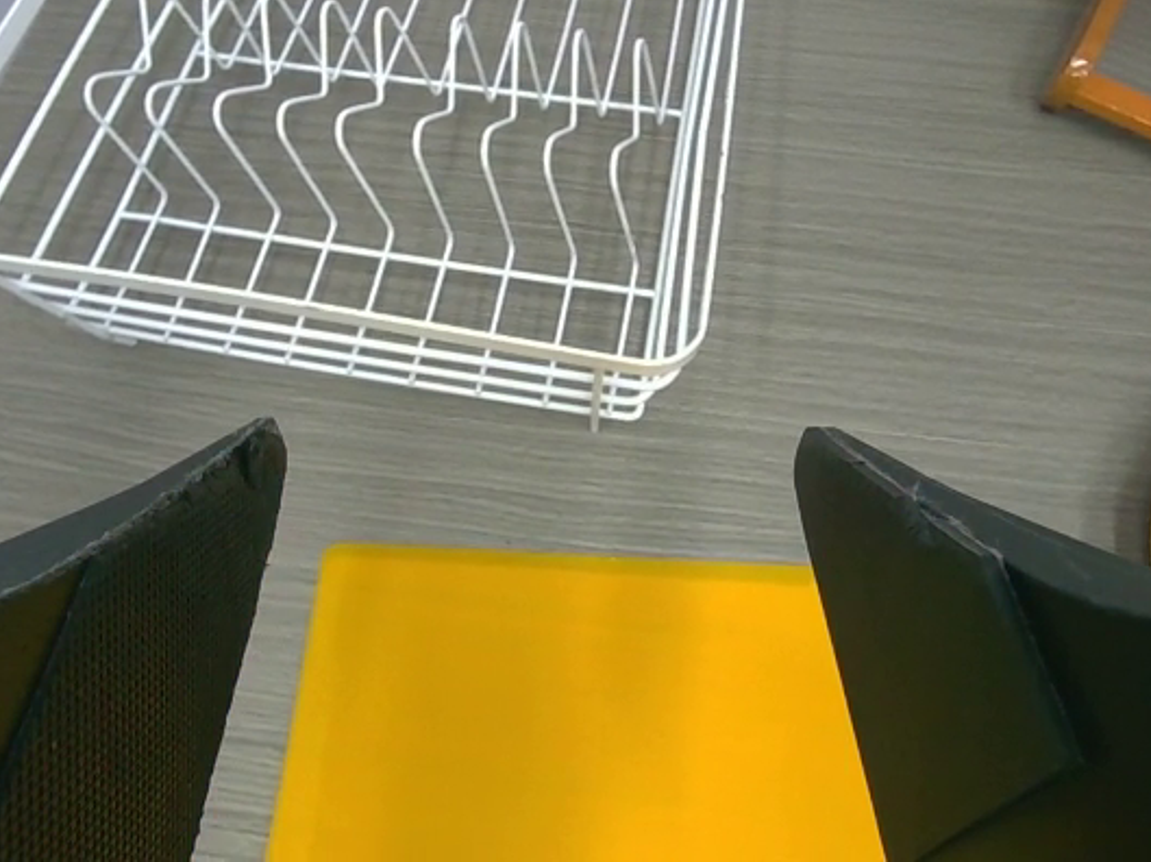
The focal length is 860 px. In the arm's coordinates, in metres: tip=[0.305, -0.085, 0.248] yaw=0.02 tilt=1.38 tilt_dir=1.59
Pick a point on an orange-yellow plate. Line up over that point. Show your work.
Orange-yellow plate: at (505, 708)
Where the gripper would land: (550, 654)
Gap right in the image ≈ -0.018 m
Gap up in the image ≈ -0.021 m
Image right, in the arm's axes = (cos(yaw), sin(yaw)) = (cos(0.02), sin(0.02)) = (1.000, 0.020)
Image up, in the arm's axes = (-sin(yaw), cos(yaw)) = (-0.020, 1.000)
Move = gap right * image right + gap up * image up = -0.018 * (1.000, 0.020) + (-0.021) * (-0.020, 1.000) = (-0.018, -0.021) m
Target = tip + move = (0.305, -0.085) + (-0.018, -0.021) = (0.287, -0.106) m
Length of the move = sqrt((-0.018)^2 + (-0.021)^2) = 0.028 m
Lined up already (within 0.02 m)? 0.028 >= 0.02, so no
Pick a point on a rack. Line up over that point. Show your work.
Rack: at (403, 99)
Where the gripper would land: (550, 654)
Gap right in the image ≈ -0.085 m
Gap up in the image ≈ 0.296 m
Image right, in the arm's axes = (cos(yaw), sin(yaw)) = (cos(0.02), sin(0.02)) = (1.000, 0.020)
Image up, in the arm's axes = (-sin(yaw), cos(yaw)) = (-0.020, 1.000)
Move = gap right * image right + gap up * image up = -0.085 * (1.000, 0.020) + 0.296 * (-0.020, 1.000) = (-0.091, 0.294) m
Target = tip + move = (0.305, -0.085) + (-0.091, 0.294) = (0.214, 0.209) m
Length of the move = sqrt((-0.091)^2 + 0.294^2) = 0.308 m
Lined up already (within 0.02 m)? 0.308 >= 0.02, so no
